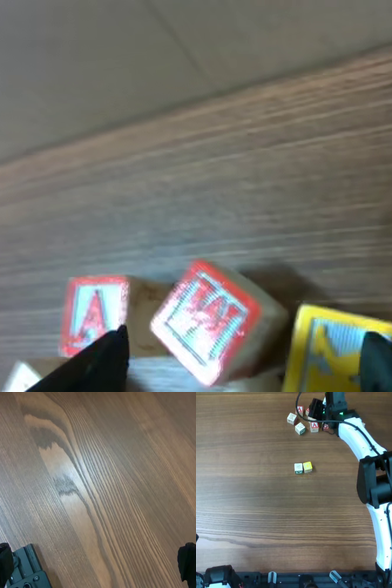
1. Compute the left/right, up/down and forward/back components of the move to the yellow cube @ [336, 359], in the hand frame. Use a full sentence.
Relative to the jaws and in their own frame, the yellow cube @ [336, 359] is 2.6 centimeters to the right, 1.2 centimeters down and 0.9 centimeters forward.
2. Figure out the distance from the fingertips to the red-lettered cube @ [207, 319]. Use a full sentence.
Measured at the fingertips, my distance to the red-lettered cube @ [207, 319] is 3.5 centimeters.
